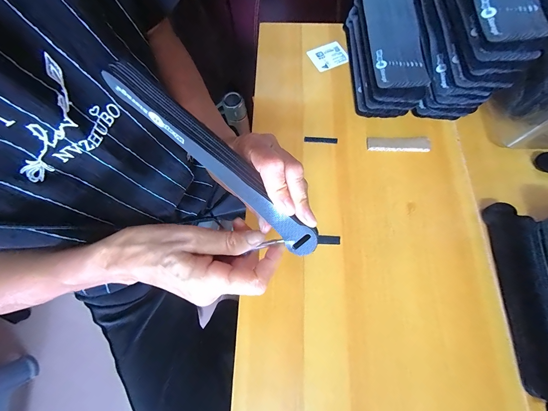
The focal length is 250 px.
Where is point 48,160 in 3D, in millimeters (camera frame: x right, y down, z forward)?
(-174, -35, 193)

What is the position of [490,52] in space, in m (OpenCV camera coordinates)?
(0.237, -0.168, 0.273)

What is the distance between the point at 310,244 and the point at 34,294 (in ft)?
0.83

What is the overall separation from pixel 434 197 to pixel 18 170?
0.42 meters

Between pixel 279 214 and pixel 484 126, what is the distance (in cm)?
35.6

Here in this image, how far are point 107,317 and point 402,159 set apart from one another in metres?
0.50

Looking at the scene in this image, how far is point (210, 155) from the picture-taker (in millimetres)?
186

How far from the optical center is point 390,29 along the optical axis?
35.2 centimetres

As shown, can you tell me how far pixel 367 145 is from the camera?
0.35 metres

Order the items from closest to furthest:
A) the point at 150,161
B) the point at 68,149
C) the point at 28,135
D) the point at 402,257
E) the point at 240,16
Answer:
the point at 28,135
the point at 68,149
the point at 150,161
the point at 402,257
the point at 240,16

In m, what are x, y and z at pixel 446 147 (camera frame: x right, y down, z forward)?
(0.246, -0.082, 0.354)

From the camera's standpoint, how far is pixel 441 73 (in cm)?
33.1

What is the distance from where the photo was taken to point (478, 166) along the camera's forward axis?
0.35 meters

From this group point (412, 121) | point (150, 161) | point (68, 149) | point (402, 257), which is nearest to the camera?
point (68, 149)

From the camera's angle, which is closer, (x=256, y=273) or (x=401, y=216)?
(x=256, y=273)

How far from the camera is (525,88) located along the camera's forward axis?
317mm

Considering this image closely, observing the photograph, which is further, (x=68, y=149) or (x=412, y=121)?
(x=412, y=121)

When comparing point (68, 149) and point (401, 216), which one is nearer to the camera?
point (68, 149)

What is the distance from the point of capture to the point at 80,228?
231 millimetres

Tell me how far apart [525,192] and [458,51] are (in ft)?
0.68

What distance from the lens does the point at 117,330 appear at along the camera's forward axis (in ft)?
1.26

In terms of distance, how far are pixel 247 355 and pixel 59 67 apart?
0.978ft

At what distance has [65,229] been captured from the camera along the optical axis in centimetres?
21.8
